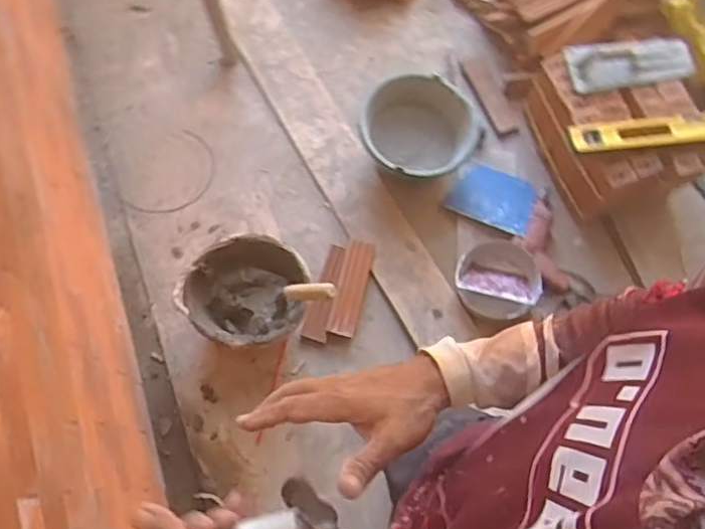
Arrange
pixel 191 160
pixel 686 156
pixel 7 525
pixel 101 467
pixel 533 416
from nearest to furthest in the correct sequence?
pixel 533 416 → pixel 7 525 → pixel 101 467 → pixel 686 156 → pixel 191 160

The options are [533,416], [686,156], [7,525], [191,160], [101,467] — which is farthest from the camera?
[191,160]

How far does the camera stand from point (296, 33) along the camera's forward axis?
1743 mm

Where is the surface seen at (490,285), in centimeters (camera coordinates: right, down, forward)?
(31.7, 4.7, 145.8)

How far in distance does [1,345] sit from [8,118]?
47.9cm

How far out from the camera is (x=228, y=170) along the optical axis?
5.271 feet

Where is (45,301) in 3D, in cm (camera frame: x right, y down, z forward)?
(-47.6, 5.7, 99.3)

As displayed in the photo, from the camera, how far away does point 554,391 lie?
41.4 cm

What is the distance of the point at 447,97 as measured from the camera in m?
1.51

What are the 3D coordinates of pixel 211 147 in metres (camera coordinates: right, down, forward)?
(-0.360, -0.300, 1.631)

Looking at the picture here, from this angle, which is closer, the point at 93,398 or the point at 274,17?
the point at 93,398

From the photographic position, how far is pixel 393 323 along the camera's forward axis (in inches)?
58.64

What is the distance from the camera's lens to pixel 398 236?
1543 mm

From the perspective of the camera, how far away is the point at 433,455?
2.133 ft

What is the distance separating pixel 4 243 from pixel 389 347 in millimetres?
855

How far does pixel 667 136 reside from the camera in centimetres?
137.0

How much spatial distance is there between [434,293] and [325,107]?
1.925 ft

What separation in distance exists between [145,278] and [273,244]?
0.36 metres

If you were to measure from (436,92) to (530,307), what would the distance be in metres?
0.55

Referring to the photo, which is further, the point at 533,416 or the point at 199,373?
the point at 199,373

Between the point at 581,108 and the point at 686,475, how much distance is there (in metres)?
1.37

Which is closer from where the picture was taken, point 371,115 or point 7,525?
point 7,525

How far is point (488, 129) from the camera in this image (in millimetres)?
1656
